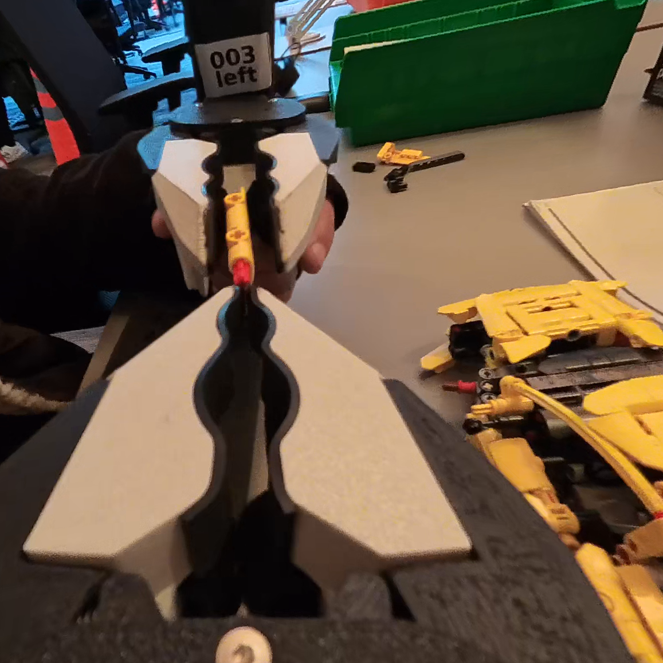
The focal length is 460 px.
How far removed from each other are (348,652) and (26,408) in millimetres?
305

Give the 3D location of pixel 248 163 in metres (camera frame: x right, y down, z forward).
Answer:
(-0.044, -0.086, 0.234)

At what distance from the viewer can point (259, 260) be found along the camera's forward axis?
0.732 feet

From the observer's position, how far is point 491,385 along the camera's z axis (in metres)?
0.245

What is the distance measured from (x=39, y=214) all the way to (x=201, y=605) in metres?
0.306

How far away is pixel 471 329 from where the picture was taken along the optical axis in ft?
0.909

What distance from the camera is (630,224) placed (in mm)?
377

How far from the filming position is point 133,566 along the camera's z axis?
0.195 feet

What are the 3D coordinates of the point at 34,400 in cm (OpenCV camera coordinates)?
(-20.0, 4.7, 28.0)

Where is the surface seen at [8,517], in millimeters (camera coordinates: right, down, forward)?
(-48, 27, 61)

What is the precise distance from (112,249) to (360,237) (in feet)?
0.679

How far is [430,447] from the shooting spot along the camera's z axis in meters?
0.084

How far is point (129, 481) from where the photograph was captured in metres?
0.069

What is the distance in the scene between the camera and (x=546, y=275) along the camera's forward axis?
34.7 centimetres

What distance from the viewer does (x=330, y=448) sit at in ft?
0.264
